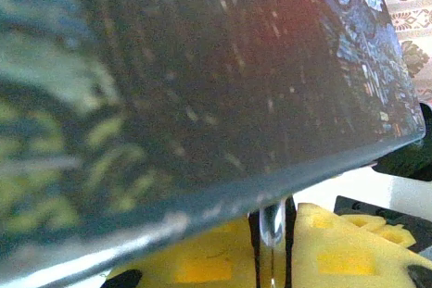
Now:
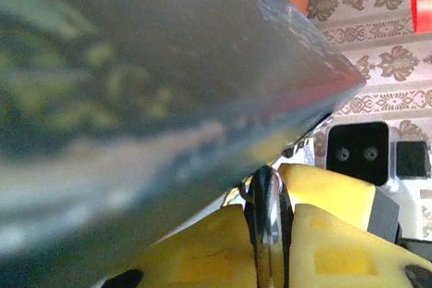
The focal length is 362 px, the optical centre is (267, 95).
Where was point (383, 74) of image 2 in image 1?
out of view
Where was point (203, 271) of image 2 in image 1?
on the gripper
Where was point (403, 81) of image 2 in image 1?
out of view
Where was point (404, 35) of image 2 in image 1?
out of view
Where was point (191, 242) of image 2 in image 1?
on the gripper
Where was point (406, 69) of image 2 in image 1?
out of view
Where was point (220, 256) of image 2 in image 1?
on the gripper
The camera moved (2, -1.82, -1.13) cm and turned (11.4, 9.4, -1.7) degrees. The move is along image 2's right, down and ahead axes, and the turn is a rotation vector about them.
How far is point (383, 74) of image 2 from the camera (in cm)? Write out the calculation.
In image 1: out of view, so can't triangulate
Depth ≈ 67.5 cm
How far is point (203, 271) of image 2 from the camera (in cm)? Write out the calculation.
In image 1: it moves with the camera, so can't triangulate
Depth ≈ 6.5 cm
